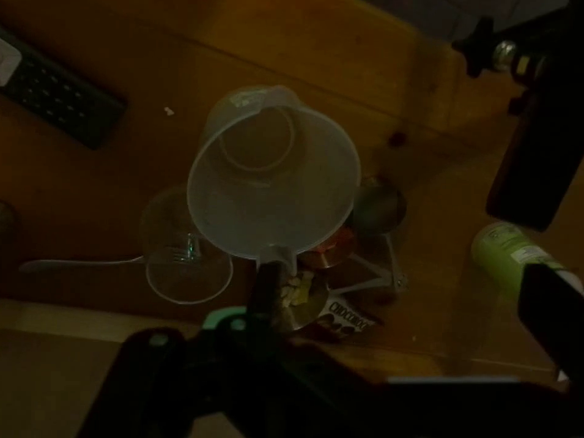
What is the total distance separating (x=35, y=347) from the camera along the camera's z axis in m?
0.45

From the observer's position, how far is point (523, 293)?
156mm

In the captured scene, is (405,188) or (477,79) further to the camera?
(405,188)

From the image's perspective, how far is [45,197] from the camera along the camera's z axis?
0.45 meters

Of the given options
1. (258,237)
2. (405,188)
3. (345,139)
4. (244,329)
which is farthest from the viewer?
(405,188)

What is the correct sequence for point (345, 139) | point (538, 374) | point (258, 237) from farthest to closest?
point (538, 374)
point (258, 237)
point (345, 139)

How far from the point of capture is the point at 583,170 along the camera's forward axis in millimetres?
557

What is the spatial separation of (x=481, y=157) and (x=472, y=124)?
0.04 metres

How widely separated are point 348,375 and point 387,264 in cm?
48.6

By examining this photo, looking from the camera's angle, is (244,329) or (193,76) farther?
(193,76)

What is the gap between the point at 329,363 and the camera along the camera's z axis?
0.09 meters

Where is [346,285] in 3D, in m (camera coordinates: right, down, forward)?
(0.069, 0.085, 0.563)

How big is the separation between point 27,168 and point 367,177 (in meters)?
0.34

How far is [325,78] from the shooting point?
43.8cm

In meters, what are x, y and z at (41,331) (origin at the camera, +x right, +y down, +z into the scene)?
(-0.253, 0.114, 0.471)

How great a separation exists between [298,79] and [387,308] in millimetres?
333

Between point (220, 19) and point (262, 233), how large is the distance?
7.48 inches

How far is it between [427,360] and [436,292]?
12.7 cm

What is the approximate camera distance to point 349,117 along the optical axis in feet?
1.51

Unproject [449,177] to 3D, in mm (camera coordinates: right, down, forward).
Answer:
(187, -50, 521)

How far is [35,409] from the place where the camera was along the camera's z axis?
40.0 centimetres

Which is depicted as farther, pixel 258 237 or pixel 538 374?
pixel 538 374

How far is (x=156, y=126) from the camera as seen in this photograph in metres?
0.43
